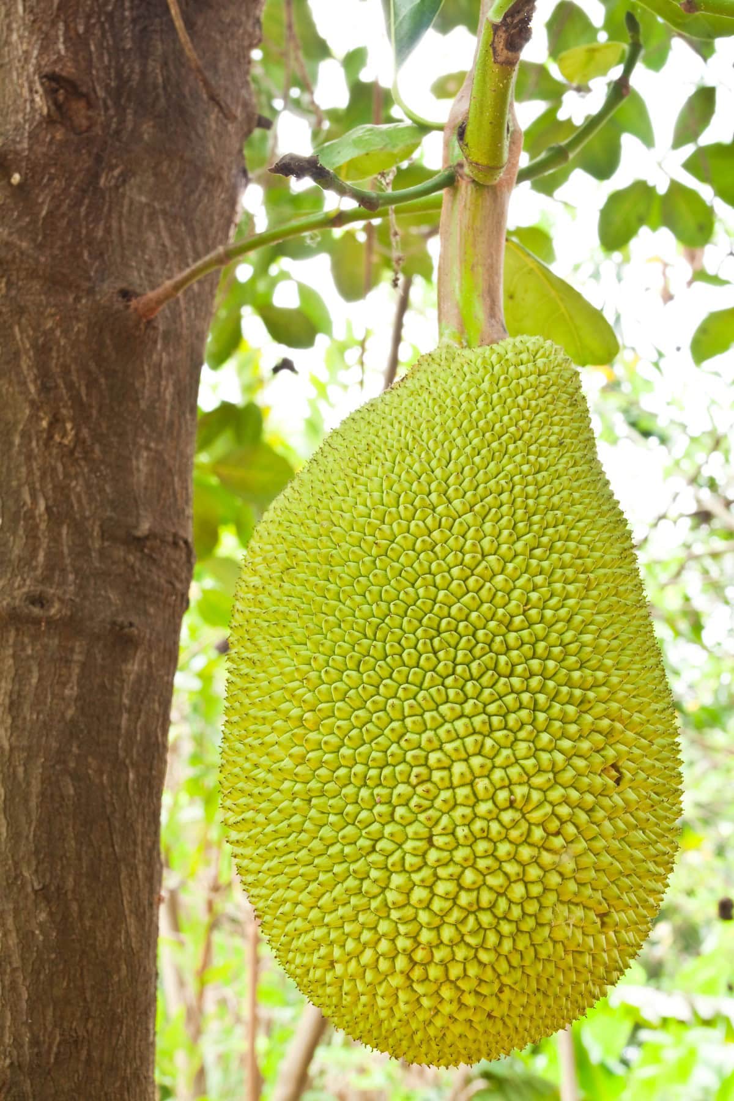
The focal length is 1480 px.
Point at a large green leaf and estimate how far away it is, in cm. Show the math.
Pixel: (553, 309)
Opposite edges: (505, 266), (610, 360)
Size in the image = √((610 − 505)² + (360 − 266)²) = 141 px
Actual size ≈ 9.8 cm
Distance = focal length × actual size / size in the image = 1480 × 9.8 / 141 = 102.9 cm
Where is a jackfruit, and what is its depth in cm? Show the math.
Pixel: (452, 717)
Opposite edges: (447, 1063), (452, 348)
Size in the image = √((452 − 447)² + (1063 − 348)²) = 715 px
Actual size ≈ 35.4 cm
Distance = focal length × actual size / size in the image = 1480 × 35.4 / 715 = 73.3 cm
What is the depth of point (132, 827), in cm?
76.6
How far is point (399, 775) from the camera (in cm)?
71.2
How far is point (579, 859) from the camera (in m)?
0.70
